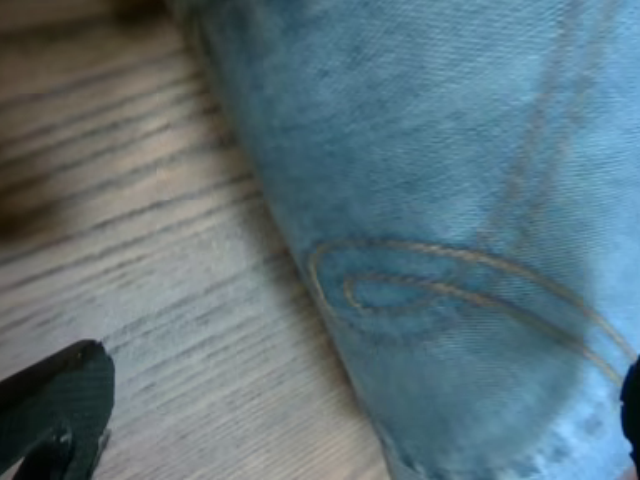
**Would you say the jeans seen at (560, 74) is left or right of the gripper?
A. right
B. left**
A

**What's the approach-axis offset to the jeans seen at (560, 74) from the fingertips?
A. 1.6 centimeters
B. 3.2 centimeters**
B

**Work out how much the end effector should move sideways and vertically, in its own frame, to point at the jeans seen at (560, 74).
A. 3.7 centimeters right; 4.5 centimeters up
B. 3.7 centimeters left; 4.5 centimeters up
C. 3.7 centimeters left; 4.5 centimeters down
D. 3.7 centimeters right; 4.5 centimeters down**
A

